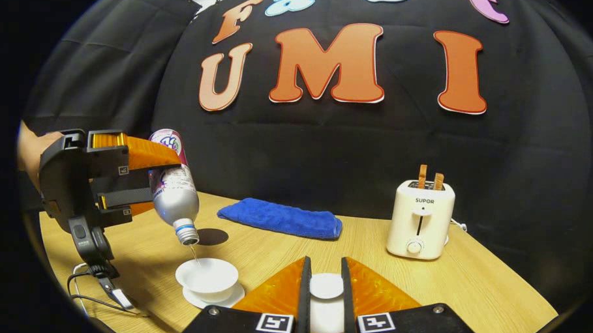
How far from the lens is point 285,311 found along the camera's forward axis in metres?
0.079

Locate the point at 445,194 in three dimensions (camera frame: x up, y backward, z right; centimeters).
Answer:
(-5.6, -29.1, 25.7)

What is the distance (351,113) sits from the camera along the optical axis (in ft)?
1.706

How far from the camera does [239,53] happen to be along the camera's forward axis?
0.648 m

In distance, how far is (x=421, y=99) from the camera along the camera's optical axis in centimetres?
43.0

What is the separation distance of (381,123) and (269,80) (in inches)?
14.84

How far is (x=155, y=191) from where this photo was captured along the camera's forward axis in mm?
225

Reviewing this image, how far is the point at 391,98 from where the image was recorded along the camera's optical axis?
46.4 cm

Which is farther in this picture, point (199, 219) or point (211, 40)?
point (211, 40)

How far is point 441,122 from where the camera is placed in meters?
0.418

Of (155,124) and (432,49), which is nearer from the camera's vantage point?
(432,49)

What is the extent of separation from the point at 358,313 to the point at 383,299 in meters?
0.019

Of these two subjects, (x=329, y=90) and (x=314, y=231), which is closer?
(x=314, y=231)

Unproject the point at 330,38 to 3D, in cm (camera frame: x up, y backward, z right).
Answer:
(43.2, -50.4, 8.6)

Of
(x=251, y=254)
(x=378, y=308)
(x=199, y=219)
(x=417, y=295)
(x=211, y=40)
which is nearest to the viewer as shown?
(x=378, y=308)

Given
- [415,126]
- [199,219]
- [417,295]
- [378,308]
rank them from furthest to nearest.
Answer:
[199,219], [415,126], [417,295], [378,308]

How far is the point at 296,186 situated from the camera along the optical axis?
0.631m

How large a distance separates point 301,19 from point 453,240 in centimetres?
87.2

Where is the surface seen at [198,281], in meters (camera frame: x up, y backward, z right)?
(-0.153, -0.192, -0.122)

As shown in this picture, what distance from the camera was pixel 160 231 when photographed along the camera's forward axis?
0.413 meters

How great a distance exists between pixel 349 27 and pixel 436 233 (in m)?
0.645

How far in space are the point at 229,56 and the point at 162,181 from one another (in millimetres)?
669

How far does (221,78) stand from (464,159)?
85.2 cm
